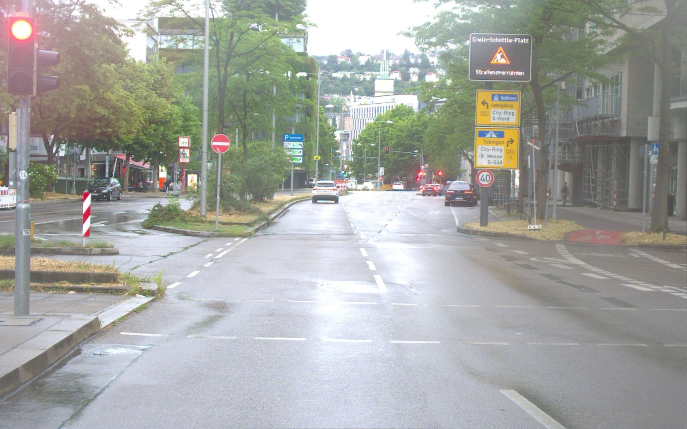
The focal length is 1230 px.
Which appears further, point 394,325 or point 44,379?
point 394,325

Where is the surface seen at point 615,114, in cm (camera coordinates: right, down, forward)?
(1514, -524, 6761)

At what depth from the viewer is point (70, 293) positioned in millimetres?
16482

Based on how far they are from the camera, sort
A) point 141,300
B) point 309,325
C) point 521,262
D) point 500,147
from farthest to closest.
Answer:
point 500,147 → point 521,262 → point 141,300 → point 309,325

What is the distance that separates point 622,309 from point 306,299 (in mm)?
4321

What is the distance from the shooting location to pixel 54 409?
28.3 ft

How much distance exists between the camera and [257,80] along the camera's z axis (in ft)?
185

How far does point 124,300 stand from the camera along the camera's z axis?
1608 cm

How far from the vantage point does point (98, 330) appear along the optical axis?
12.1 metres

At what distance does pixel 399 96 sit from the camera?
42014 millimetres

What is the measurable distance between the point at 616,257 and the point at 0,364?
2261 cm

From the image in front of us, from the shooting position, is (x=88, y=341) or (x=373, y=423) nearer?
(x=373, y=423)

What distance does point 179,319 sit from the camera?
46.3 ft

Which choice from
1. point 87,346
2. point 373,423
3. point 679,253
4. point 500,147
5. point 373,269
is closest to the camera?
point 373,423

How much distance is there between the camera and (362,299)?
1725 centimetres

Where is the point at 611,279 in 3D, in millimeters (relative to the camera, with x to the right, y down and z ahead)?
(5036, 1283, 22833)

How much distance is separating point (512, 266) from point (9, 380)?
59.2 ft

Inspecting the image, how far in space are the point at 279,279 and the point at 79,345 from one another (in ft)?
30.5

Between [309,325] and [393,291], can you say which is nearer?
[309,325]

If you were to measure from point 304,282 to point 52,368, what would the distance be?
1038cm

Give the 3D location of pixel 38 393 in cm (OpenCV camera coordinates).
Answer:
(-237, 143, 959)

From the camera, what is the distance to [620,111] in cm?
7239

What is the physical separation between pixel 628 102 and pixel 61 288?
54881 millimetres
